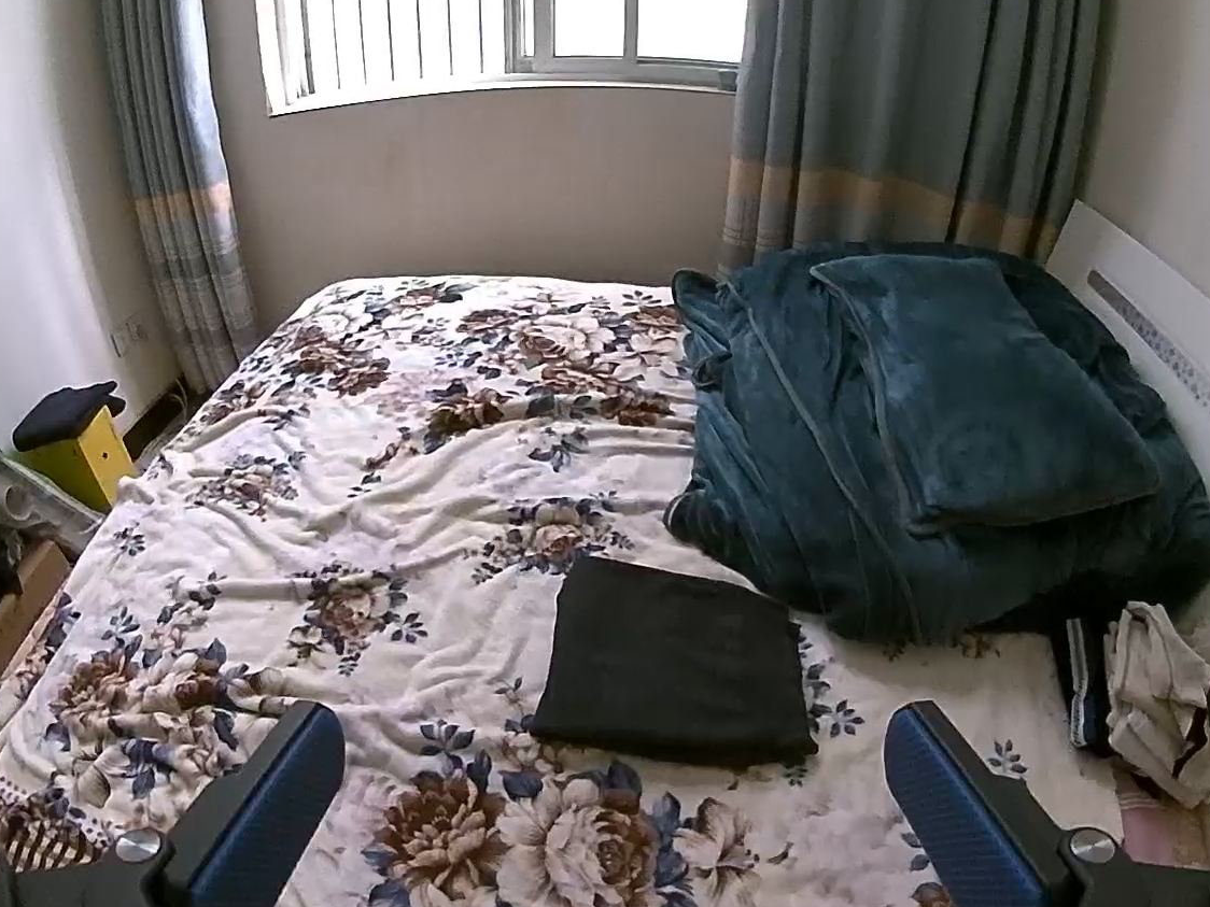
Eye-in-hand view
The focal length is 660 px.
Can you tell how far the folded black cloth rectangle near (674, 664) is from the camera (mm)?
Depth: 745 mm.
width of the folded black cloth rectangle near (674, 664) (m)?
I'd say 0.302 m.
